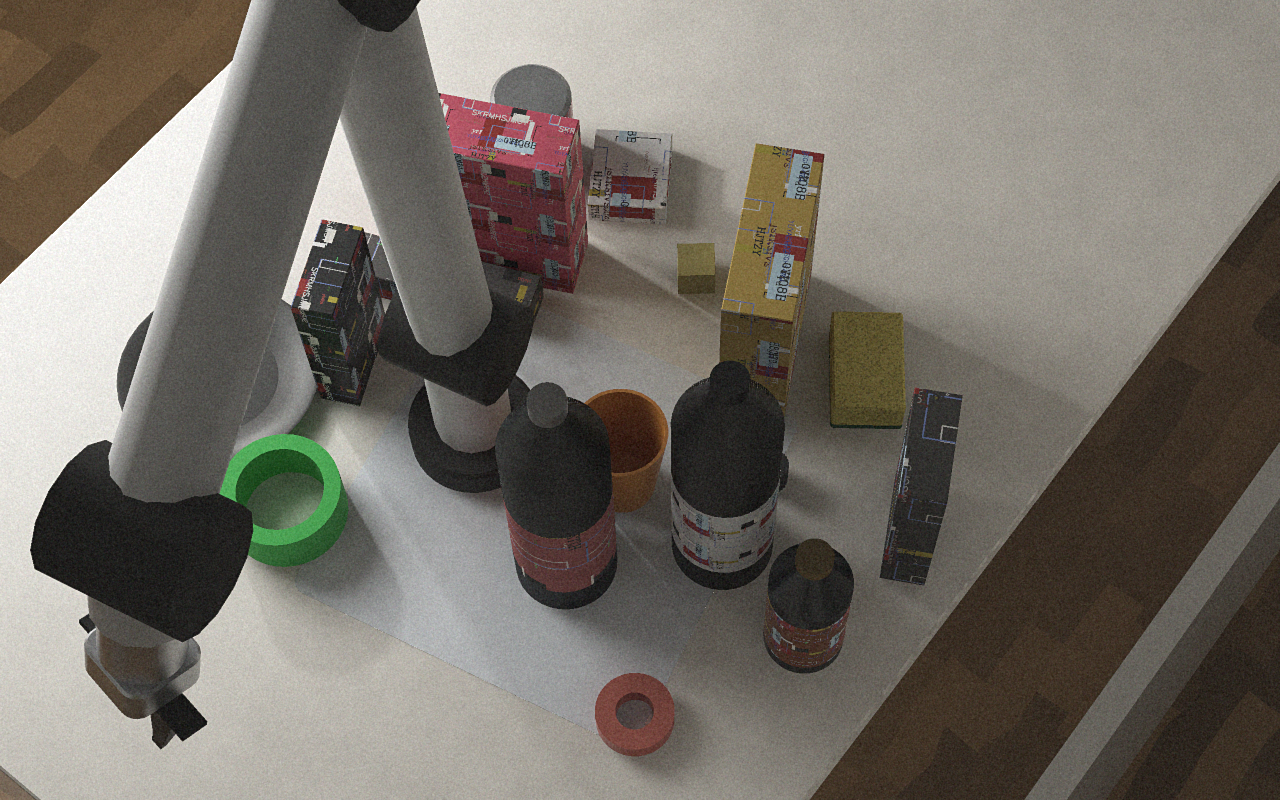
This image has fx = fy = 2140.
Tell me by how much the point at <891, 361> is farther from the camera than the bottle at <558, 497>. Answer in meters. Leave out the unit.

0.27

What distance separates the sponge at <867, 370> from the camera? Answer in meters. Leave out the unit.

1.88

the point at <337, 146> or the point at <152, 651> nearer to camera

point at <152, 651>

in the picture how much farther away the point at <298, 641> is than the point at <220, 157>
Answer in meters. Leave out the unit.

0.61

what depth is the point at <975, 103> at
Answer in meters. Leave out the unit.

2.05

depth of the point at <836, 577>
Answer in meters. Leave out the unit.

1.68

